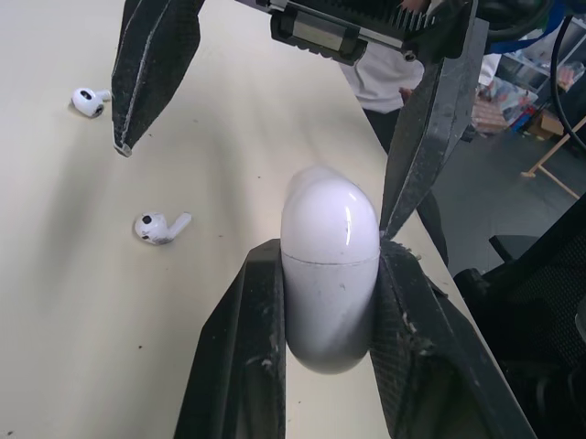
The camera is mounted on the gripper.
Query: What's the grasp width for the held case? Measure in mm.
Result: 19 millimeters
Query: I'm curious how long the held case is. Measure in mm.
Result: 44 millimeters
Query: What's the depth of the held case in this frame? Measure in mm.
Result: 68 millimeters
